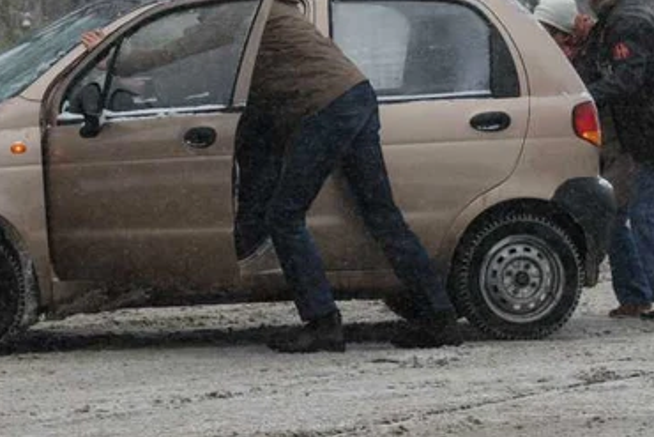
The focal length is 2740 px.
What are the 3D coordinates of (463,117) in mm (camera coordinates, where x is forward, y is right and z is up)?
(11282, 564, 415)

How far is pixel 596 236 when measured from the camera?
454 inches

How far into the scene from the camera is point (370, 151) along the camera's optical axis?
1089 centimetres

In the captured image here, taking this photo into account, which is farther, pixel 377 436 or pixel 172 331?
pixel 172 331

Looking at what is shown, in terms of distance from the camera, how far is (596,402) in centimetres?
936

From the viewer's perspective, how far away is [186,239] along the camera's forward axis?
10.9 m

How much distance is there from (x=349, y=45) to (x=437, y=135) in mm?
531

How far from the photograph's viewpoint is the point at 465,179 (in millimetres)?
11281

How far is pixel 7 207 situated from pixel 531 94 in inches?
88.2

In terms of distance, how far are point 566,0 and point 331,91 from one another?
213cm

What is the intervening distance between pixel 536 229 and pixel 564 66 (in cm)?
72

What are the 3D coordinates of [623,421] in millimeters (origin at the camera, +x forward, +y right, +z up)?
(8858, 954, -655)

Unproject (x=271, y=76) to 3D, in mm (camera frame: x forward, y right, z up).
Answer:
(10879, -221, 562)

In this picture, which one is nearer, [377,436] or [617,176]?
[377,436]

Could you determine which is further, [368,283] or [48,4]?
[48,4]

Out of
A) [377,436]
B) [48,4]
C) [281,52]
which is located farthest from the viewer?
[48,4]

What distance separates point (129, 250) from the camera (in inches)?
430

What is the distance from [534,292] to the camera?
11.5 metres

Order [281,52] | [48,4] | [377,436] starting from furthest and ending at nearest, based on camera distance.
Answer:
1. [48,4]
2. [281,52]
3. [377,436]

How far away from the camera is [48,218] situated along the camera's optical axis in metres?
10.9

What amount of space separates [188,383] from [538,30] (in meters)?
2.46

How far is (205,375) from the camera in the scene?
10.4m

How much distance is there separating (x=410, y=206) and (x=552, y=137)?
0.69 m
